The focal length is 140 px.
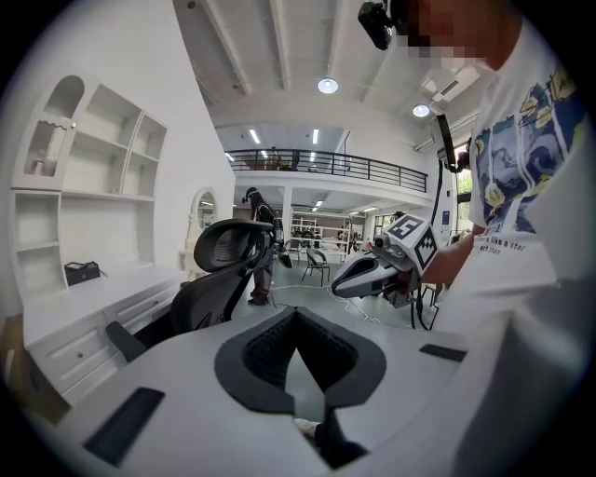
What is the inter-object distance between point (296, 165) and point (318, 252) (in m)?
3.22

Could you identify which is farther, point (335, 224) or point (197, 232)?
point (335, 224)

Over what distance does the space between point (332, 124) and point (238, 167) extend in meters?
3.67

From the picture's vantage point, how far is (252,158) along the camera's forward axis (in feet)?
14.37

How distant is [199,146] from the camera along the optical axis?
4.640 feet

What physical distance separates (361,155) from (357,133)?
875mm

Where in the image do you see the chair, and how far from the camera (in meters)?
[220,270], 0.348 meters

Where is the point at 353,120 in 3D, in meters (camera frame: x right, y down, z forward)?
(2.033, -4.253, 3.999)

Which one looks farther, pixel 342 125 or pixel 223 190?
pixel 342 125

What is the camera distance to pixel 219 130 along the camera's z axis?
428.3 cm

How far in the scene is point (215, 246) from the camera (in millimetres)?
328

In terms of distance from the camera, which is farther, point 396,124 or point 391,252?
point 396,124

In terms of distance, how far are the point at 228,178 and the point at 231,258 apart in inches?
102.05

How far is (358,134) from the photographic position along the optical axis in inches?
168.22

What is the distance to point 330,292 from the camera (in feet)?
7.73

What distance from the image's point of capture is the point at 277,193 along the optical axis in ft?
15.65

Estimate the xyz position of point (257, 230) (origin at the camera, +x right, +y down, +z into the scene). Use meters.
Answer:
(-0.127, -0.024, 0.439)

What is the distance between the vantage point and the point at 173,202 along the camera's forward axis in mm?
1188
